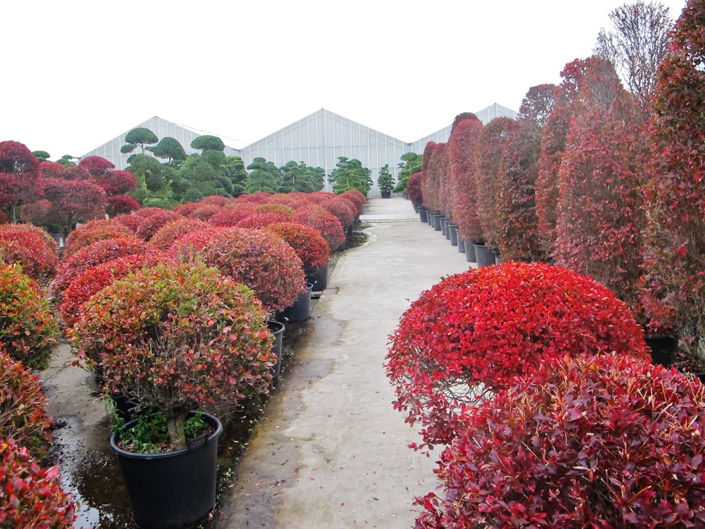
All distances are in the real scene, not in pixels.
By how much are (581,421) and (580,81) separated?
474 cm

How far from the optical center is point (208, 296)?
9.93ft

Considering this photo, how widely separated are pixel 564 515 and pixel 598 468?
141 millimetres

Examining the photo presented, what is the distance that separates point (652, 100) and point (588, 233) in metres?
1.50

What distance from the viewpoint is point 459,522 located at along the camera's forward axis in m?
1.45

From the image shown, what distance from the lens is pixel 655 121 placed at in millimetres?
3361

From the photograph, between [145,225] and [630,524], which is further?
[145,225]

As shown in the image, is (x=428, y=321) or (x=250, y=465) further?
(x=250, y=465)

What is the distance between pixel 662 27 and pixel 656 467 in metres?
4.93

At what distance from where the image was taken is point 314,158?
38219 millimetres

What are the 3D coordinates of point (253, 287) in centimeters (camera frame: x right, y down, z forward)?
(-86, 20, 496)

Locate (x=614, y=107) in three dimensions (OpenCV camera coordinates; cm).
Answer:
(218, -131, 474)

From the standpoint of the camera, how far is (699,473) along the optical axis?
124 centimetres

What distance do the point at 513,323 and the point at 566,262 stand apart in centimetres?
261

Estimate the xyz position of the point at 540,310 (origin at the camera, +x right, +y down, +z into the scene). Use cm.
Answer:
(87, 21, 263)

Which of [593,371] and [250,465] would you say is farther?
[250,465]

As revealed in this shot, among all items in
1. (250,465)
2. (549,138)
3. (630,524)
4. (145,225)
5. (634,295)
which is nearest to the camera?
(630,524)

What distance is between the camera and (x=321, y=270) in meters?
8.59

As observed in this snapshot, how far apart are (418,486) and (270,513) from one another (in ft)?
2.63

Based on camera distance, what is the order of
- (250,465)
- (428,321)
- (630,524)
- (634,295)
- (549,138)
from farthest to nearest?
(549,138)
(634,295)
(250,465)
(428,321)
(630,524)

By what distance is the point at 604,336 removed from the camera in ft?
8.82

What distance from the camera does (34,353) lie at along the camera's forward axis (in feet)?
11.8

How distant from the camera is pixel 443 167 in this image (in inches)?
604
